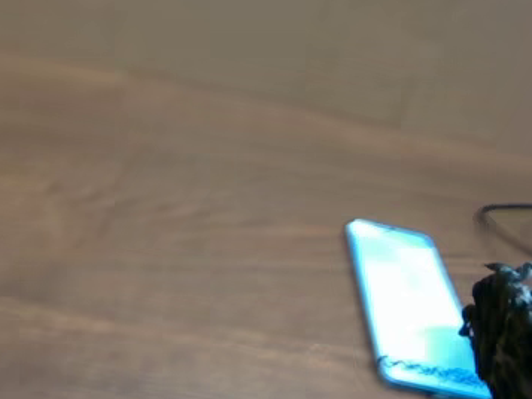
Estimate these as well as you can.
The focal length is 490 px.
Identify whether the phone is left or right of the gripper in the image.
Relative to the end effector, the phone falls on the right.
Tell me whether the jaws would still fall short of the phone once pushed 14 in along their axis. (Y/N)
N.
